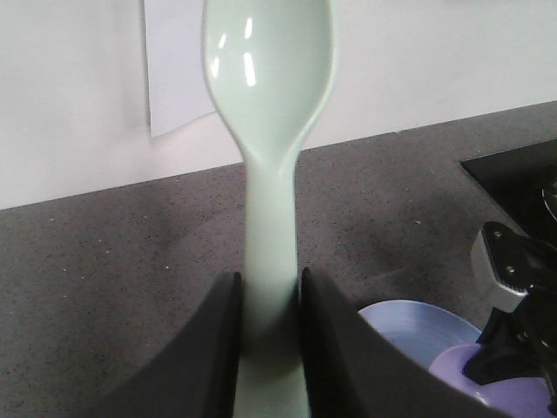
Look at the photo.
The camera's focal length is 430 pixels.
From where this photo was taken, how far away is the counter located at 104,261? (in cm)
52.4 centimetres.

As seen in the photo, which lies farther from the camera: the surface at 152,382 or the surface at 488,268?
The surface at 488,268.

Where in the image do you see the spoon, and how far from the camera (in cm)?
268,131, 12.3 centimetres

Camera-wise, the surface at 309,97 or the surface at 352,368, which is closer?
The surface at 352,368.

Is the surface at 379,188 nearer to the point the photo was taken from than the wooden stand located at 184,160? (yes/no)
Not in frame.

